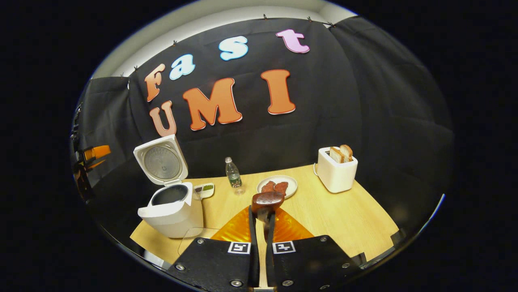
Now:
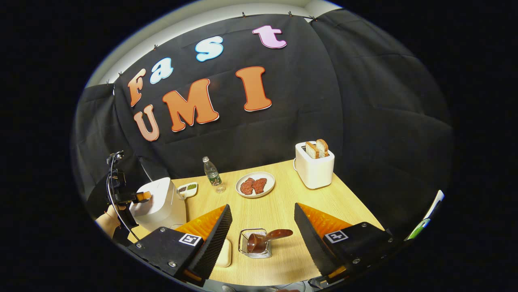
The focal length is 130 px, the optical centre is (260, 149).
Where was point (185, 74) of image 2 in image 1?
[209, 72]
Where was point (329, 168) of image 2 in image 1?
[352, 173]
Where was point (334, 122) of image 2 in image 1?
[353, 129]
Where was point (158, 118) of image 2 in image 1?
[176, 115]
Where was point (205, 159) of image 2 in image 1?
[228, 159]
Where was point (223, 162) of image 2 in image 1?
[243, 163]
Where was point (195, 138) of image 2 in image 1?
[215, 138]
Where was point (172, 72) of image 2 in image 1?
[193, 69]
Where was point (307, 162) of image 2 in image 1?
[332, 166]
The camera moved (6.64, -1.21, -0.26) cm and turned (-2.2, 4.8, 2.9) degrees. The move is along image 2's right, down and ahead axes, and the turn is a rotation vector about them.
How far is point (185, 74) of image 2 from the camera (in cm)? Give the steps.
In image 1: (209, 72)
Lens distortion: too large to triangulate
Estimated depth ≈ 58.5 cm
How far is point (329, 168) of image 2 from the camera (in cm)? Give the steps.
In image 1: (352, 173)
Lens distortion: too large to triangulate
Estimated depth ≈ 45.2 cm
